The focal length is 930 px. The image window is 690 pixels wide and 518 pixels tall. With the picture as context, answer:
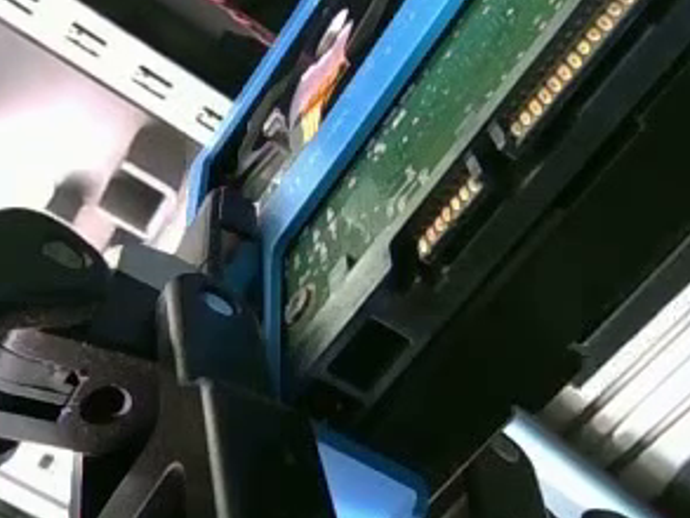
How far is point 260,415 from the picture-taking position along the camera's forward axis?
0.311 ft

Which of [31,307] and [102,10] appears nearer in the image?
[31,307]

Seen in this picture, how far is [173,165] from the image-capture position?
439 millimetres

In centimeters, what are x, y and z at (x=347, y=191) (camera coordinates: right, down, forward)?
(0.0, -1.0, 14.9)

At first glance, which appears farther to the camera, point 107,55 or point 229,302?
point 107,55

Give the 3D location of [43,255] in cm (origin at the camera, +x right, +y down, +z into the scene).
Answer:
(-3.5, 0.0, 10.6)

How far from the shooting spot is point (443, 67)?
141 millimetres

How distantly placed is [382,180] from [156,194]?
318 mm

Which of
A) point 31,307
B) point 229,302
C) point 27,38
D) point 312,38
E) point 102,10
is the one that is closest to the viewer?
point 31,307

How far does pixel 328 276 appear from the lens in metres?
0.136

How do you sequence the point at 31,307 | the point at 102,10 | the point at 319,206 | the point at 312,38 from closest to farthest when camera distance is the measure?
1. the point at 31,307
2. the point at 319,206
3. the point at 312,38
4. the point at 102,10

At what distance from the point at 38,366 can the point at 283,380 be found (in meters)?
0.037

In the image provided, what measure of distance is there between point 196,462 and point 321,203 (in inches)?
2.92

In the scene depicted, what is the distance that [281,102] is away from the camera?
210mm

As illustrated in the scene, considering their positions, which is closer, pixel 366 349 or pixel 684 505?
pixel 366 349

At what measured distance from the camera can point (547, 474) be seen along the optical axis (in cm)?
51.7

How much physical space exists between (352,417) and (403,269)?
2.2cm

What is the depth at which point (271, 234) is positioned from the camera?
161 mm

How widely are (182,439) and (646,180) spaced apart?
62 mm

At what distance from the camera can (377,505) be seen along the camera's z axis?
12.4 cm

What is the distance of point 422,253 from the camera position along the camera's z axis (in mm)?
119

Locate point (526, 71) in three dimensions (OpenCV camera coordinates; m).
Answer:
(0.021, -0.022, 0.116)

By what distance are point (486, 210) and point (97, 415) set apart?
0.053 metres
